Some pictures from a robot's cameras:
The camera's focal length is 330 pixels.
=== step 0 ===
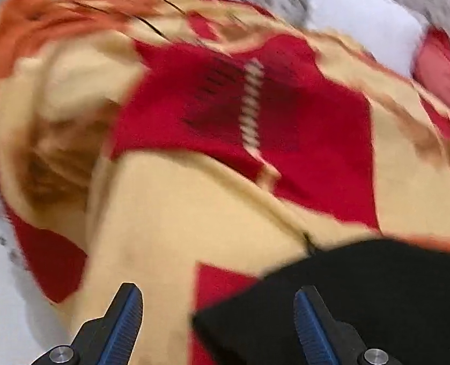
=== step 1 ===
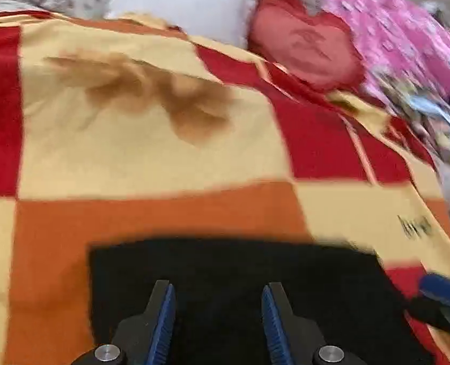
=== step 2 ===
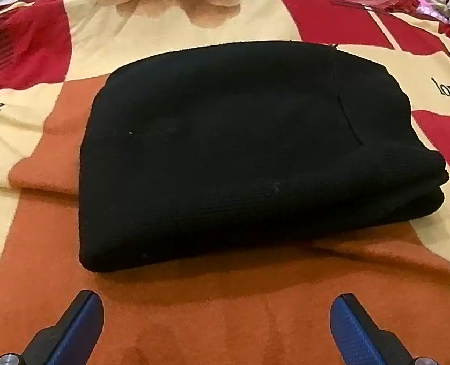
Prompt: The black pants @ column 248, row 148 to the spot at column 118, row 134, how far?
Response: That's roughly 6.7 cm.

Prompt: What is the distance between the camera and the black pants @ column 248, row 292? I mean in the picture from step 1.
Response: Approximately 16.4 cm.

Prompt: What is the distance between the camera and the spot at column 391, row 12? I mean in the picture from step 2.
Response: 76.6 cm.

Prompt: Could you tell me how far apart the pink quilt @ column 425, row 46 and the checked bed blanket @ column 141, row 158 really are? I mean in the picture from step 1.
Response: I'd say 121.1 cm.

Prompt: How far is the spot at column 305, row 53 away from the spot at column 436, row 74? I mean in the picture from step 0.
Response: I get 78.6 cm.

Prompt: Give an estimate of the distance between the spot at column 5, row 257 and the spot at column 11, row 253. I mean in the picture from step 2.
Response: The distance is about 0.4 cm.

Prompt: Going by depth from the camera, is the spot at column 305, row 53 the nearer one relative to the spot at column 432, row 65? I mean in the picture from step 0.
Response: yes

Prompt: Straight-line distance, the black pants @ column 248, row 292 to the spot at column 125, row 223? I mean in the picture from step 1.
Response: It's about 10.9 cm.

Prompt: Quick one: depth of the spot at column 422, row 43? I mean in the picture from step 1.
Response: I'd say 101.2 cm.

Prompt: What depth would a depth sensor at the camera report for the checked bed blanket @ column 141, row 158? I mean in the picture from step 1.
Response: I'd estimate 26.4 cm.

